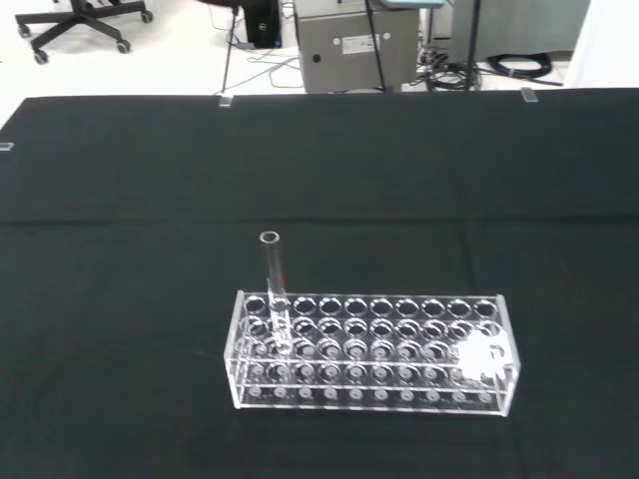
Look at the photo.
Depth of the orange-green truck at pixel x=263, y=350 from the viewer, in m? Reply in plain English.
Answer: This image doesn't seem to have an orange-green truck in it.
